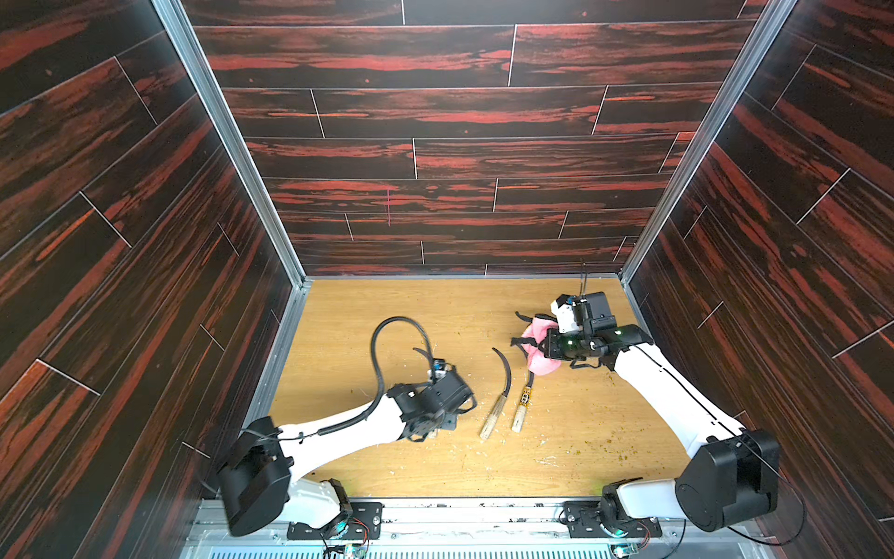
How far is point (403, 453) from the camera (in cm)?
85.1
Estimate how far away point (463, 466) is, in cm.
83.0
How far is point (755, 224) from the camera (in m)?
0.733
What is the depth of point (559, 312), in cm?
77.8
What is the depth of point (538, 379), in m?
0.966
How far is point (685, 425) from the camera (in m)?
0.464
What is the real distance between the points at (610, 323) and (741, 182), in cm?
48.6
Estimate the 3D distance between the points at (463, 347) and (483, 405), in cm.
19.5
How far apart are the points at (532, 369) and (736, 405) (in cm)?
46.9
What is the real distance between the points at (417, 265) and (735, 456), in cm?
97.1
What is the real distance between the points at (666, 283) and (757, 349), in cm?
35.0
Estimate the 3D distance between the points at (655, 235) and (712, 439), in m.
0.842
